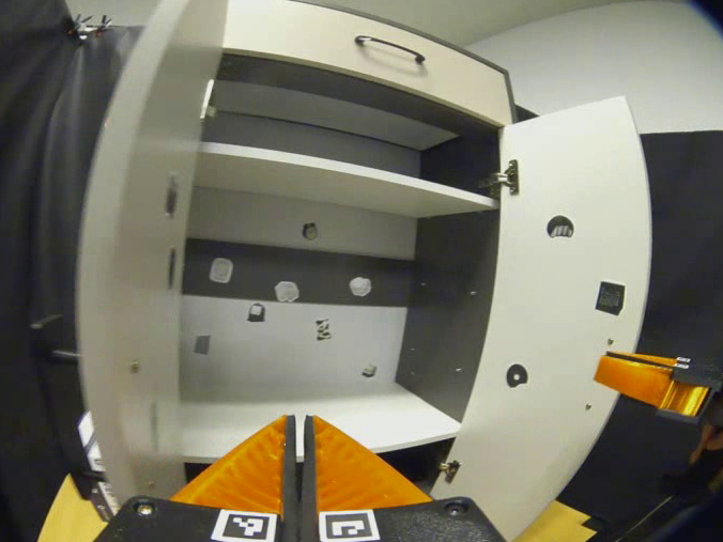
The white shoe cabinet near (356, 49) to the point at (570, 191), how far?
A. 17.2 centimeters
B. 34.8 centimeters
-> B.
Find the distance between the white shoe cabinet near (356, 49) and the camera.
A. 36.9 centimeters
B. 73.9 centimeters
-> A.
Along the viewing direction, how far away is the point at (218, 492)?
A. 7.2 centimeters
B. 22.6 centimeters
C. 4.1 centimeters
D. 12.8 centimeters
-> A.
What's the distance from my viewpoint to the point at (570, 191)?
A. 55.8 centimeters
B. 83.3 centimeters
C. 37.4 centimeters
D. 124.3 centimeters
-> C.
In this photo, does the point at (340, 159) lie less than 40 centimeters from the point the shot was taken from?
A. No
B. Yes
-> A.
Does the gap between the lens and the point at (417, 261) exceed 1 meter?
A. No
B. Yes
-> A.
